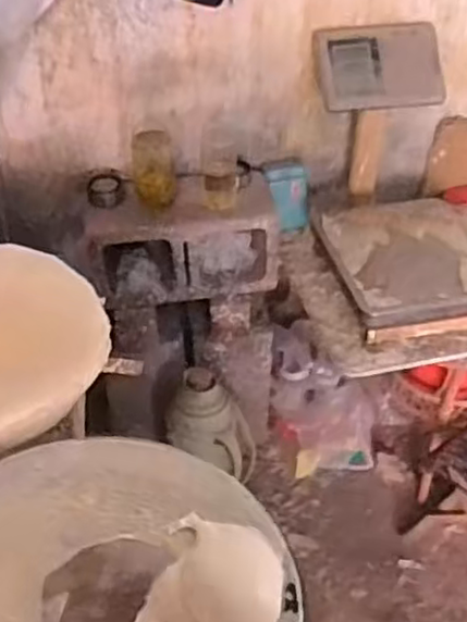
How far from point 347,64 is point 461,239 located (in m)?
0.42

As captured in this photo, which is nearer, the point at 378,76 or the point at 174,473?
the point at 174,473

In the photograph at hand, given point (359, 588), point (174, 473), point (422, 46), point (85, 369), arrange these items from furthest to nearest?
1. point (359, 588)
2. point (422, 46)
3. point (85, 369)
4. point (174, 473)

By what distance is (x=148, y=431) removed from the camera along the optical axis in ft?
5.66

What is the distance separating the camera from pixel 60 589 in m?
0.66

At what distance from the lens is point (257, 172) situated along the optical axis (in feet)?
5.27

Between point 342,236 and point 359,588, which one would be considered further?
point 359,588

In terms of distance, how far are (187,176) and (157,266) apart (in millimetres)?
224

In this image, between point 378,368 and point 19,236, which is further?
point 19,236

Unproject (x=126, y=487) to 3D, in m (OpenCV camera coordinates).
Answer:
(-0.113, 0.188, 0.763)

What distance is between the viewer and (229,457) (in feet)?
5.23

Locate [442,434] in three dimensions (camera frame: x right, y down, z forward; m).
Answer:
(0.471, 0.281, 1.652)

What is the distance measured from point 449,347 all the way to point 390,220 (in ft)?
1.04

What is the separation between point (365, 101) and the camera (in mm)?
1512

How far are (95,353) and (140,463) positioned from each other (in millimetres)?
212

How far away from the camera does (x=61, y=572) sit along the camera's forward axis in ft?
2.21

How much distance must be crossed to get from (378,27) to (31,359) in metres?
1.03

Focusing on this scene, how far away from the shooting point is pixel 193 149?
160.9 cm

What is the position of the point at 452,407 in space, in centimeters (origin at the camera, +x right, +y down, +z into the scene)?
(48.1, 21.4, 161.7)

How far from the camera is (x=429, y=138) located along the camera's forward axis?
171.1 cm

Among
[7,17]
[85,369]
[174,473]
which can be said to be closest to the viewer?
[174,473]

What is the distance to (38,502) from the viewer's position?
738mm

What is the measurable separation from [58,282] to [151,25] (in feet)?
2.25
